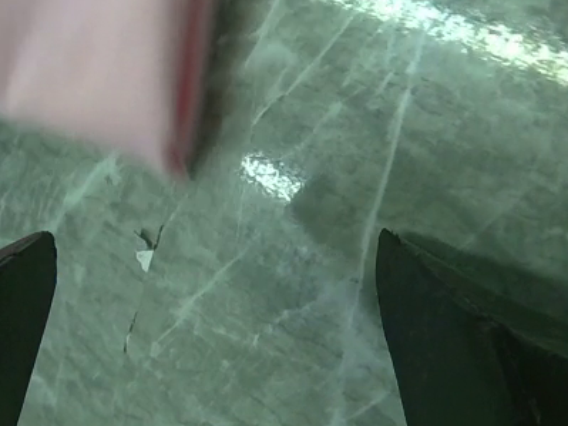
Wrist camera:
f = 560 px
Which has the larger depth value, the spot at (521, 297) or the spot at (138, 81)? -> The spot at (138, 81).
Would you say the spot at (561, 29) lies more than 0.092 m from where the camera is? Return a boolean. -> True
Estimate the camera's range to the spot at (207, 227). A rough figure will do. -> 0.19 m.
How far are the spot at (379, 205) and the spot at (325, 228) from each other? A rough figure will do. -> 0.02 m.
I'm wondering how far the spot at (271, 44) is from the spot at (207, 227). A rough figure will do. -> 0.07 m.
Give an estimate of the distance between the spot at (521, 297) and the spot at (138, 81). A rough figure will do. -> 0.13 m.
I'd like the distance from the camera to the spot at (271, 44). A rough figure will do. -> 0.17 m.
What's the distance to the spot at (379, 205) from the camera position? A rough figure will do. -> 0.15 m.
